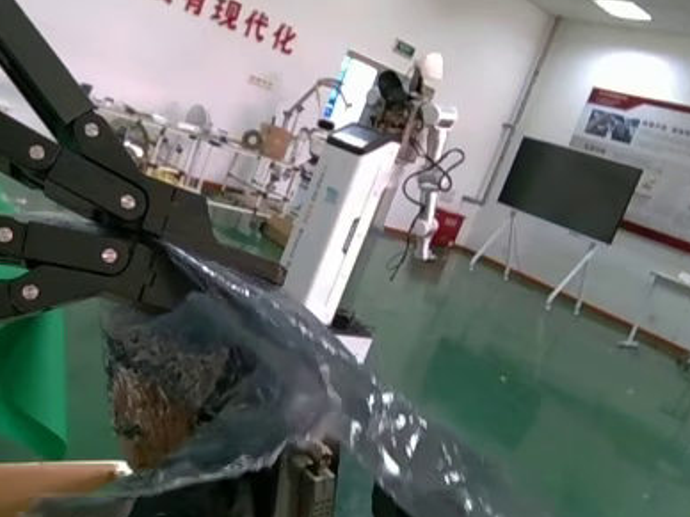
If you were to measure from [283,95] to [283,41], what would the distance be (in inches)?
18.46

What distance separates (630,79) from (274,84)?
3.595m

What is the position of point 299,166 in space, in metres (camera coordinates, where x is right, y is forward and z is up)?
(-0.390, 5.832, 0.778)

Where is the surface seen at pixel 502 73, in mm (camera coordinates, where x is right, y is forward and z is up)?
(1640, 7490, 1956)

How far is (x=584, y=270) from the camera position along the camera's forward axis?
7.131m

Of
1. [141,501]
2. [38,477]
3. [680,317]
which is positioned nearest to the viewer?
[141,501]

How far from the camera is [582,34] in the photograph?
24.516ft

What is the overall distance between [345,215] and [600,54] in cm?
543.4

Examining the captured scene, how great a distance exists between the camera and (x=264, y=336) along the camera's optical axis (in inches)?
6.14

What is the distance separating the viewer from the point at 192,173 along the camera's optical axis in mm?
5687

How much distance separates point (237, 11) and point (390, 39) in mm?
1609

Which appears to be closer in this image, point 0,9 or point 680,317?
point 0,9

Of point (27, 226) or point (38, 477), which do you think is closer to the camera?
point (27, 226)

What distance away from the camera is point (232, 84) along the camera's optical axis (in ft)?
19.488

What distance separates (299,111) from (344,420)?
6.205 metres

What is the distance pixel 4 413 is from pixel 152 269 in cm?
86.3

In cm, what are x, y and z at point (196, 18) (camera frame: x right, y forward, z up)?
(-123.1, 558.5, 199.3)

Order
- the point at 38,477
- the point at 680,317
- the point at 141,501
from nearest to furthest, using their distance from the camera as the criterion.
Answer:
the point at 141,501
the point at 38,477
the point at 680,317

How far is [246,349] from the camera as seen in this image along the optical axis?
0.154 meters

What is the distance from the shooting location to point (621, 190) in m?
6.614

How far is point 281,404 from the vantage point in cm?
14.4

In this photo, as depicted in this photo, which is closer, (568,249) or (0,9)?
(0,9)

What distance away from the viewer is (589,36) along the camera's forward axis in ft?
24.364
